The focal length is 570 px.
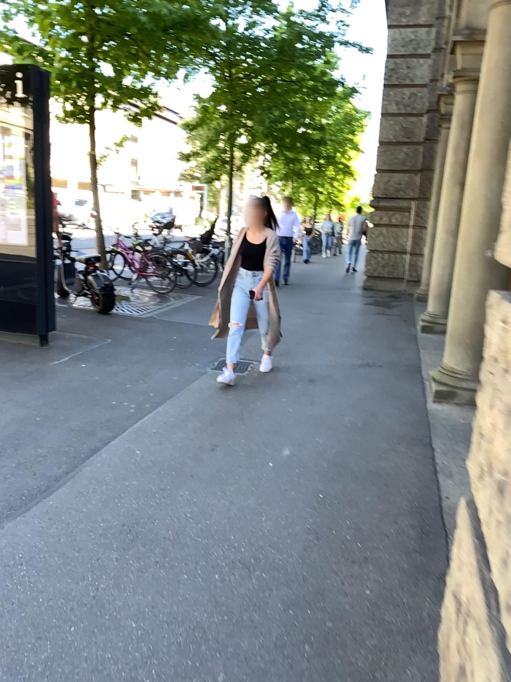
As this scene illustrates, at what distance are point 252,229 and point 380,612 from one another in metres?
3.34

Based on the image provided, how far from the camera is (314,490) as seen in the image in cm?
298

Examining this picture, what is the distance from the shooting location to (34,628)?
1907mm

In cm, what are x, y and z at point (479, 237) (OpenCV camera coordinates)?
(167, -76, 428)

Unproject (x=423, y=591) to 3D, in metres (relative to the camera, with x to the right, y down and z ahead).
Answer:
(0.64, 0.97, 2.19)

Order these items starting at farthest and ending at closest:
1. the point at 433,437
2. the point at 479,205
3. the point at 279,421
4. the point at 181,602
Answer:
1. the point at 479,205
2. the point at 279,421
3. the point at 433,437
4. the point at 181,602

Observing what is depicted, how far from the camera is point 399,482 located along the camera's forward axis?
3105 millimetres

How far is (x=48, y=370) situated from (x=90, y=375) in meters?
0.39

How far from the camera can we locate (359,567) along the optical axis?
2.33 m

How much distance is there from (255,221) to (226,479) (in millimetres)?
2429

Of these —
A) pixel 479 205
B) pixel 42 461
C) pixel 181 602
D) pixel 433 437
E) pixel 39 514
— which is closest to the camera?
pixel 181 602

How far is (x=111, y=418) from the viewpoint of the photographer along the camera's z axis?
12.6 ft

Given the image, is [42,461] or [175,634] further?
[42,461]

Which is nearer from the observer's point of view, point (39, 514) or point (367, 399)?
point (39, 514)

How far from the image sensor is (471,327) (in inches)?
185

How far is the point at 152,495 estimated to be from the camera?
9.32ft

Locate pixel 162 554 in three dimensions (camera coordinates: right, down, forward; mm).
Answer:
(-389, 888, 2357)

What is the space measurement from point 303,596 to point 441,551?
699 mm

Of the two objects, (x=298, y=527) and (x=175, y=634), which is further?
(x=298, y=527)

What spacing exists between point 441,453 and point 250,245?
7.59 ft

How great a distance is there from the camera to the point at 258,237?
15.7ft

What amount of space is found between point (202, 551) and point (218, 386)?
247 centimetres

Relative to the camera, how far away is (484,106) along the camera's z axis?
13.9 feet
